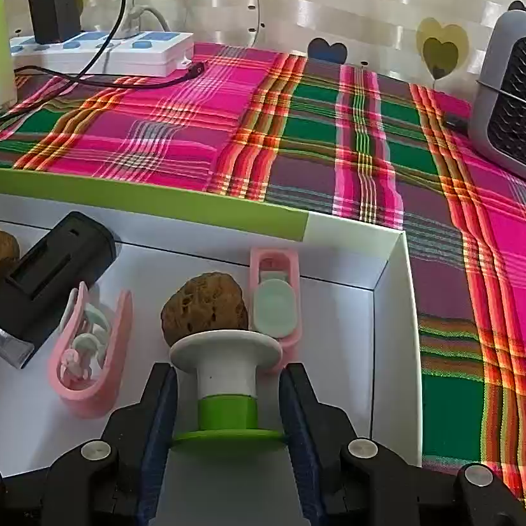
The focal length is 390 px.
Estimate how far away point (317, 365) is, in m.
0.14
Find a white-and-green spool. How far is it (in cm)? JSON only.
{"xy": [227, 371], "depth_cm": 10.9}
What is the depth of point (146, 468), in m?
0.07
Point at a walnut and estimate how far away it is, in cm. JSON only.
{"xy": [204, 308], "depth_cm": 12.7}
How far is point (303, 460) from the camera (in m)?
0.08
